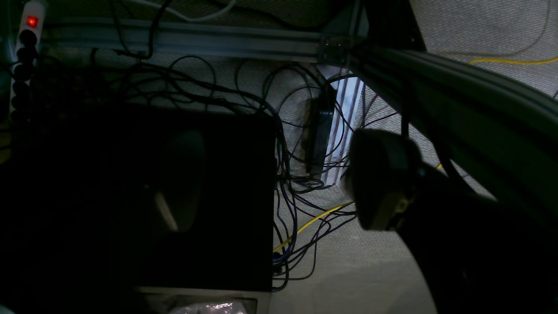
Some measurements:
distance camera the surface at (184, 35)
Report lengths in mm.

498

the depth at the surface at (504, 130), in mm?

157

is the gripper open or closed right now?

it's open

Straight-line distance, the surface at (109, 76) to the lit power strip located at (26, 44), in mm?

151

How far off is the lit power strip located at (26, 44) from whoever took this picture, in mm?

469

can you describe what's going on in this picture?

a gripper's two dark fingers hang over a messy tangle of mostly black cables on a grey floor, with a yellow cable running through it. metal frame bars cross the scene, and a large black shape fills much of the left side. there's a power strip with a glowing red switch in the top left corner.

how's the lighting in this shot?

it's quite dim, with the left side and lower right almost lost in black shadow.

